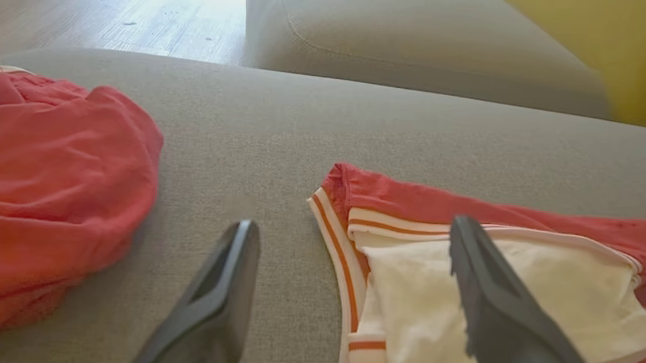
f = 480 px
(1) Guess how far the spot at 286,81 is from the lens. Use mm. Number only.
Solution: 446
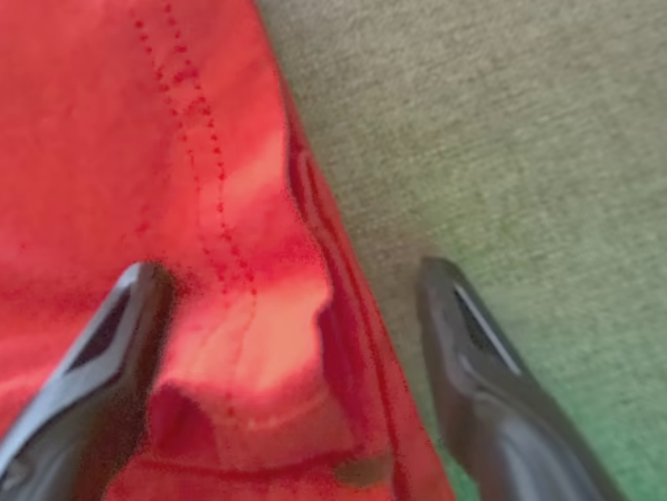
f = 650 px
(2) Guess how far the spot at 395,203 is from the lens. Use mm. Number only.
Solution: 99
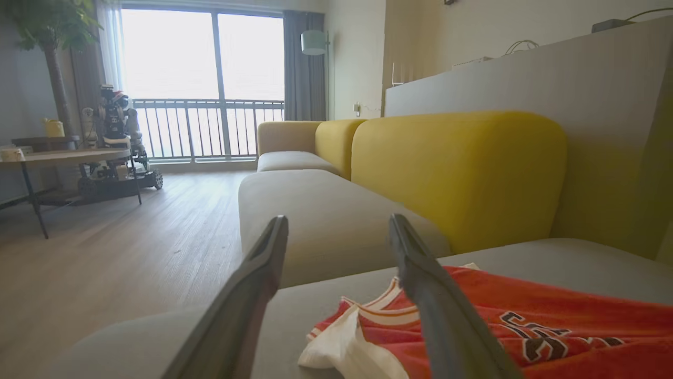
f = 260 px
(3) Guess how far the wooden floor at 132,237 is from the lens. Use mm. Number only.
Solution: 1455
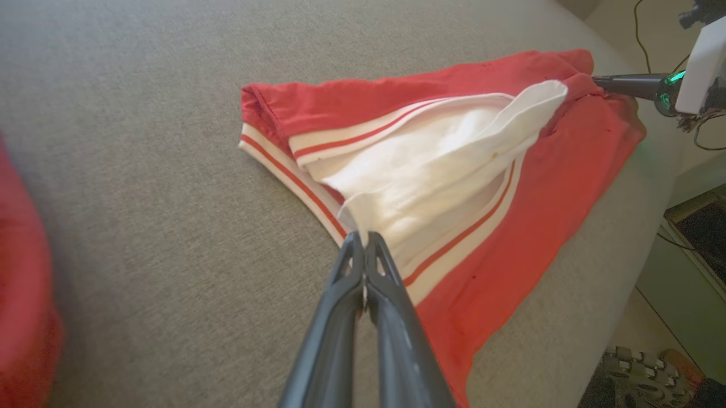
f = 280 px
(4) Guess how far the spot at 135,196 is from the lens. Use mm. Number only.
Solution: 117
